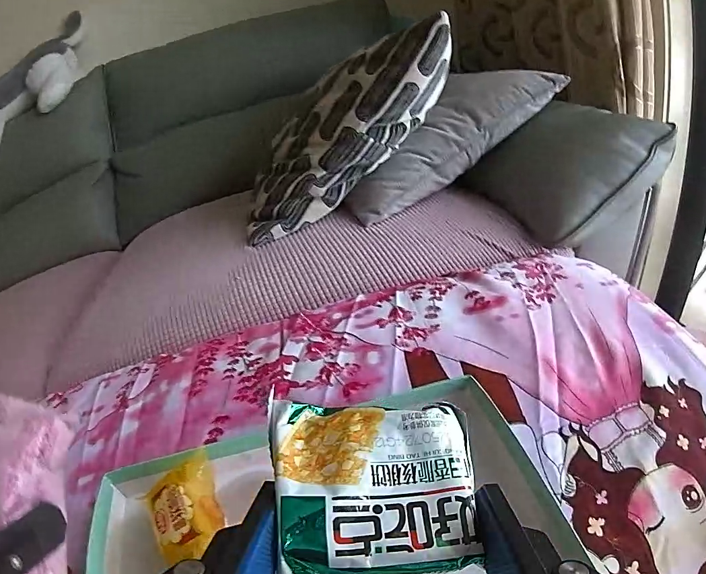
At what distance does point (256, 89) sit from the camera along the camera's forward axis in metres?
0.952

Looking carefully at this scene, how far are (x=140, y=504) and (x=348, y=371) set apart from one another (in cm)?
20.8

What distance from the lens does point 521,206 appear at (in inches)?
22.70

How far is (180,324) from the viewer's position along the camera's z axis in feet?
1.569

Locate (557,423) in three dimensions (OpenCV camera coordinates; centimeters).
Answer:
(15.4, 9.7, 27.1)

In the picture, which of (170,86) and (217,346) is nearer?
(217,346)

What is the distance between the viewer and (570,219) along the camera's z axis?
0.515 m

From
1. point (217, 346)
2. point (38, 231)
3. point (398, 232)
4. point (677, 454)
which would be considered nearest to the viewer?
point (677, 454)

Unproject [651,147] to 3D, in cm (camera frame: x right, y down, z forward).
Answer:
(43.8, -24.5, 48.8)

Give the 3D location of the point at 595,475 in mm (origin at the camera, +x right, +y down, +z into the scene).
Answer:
(166, 120, 224)

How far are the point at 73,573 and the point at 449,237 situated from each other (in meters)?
0.560

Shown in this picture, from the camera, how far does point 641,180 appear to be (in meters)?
0.495

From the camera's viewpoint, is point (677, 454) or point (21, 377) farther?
point (21, 377)

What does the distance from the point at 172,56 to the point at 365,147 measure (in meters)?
0.773

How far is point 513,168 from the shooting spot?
59.2cm

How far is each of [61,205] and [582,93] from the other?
1244 millimetres

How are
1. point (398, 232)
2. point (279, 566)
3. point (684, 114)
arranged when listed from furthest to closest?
1. point (684, 114)
2. point (398, 232)
3. point (279, 566)

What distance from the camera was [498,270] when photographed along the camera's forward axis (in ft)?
1.533

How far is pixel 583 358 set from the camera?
32.4 cm

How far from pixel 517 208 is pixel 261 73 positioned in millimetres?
741

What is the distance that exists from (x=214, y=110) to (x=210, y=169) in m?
0.173

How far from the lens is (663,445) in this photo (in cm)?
22.7

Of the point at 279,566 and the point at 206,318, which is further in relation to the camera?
the point at 206,318
